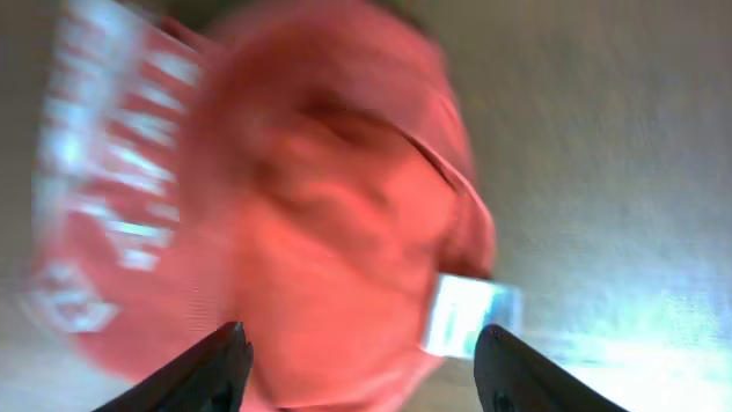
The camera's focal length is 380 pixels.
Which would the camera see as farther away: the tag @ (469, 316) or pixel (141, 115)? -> The farther one is pixel (141, 115).
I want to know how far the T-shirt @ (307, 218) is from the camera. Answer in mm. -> 181 millimetres or so.
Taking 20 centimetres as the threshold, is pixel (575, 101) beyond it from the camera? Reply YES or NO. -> NO
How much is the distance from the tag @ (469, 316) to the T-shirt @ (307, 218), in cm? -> It's about 9.8 centimetres.
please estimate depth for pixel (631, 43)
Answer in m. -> 0.157 metres, roughly.
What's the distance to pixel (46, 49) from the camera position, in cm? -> Its depth is about 25.1 centimetres.
